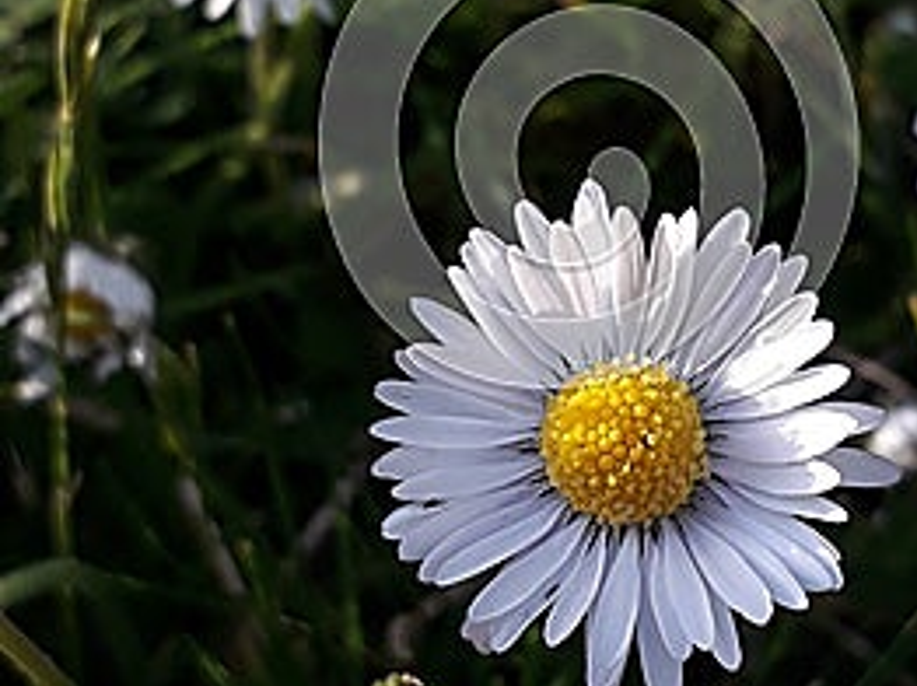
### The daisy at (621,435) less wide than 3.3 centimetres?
yes

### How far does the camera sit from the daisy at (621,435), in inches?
6.3 inches

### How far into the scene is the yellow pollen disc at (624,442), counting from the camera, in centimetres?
16.1 centimetres

